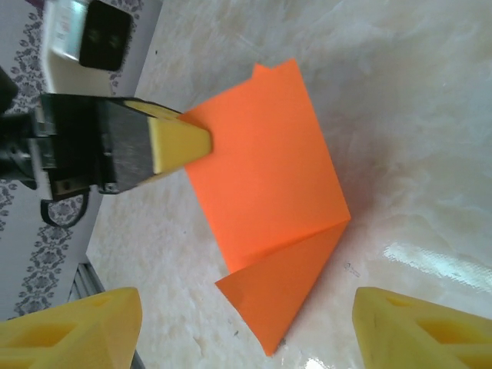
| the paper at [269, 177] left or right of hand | Right |
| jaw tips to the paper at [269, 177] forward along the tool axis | 95mm |
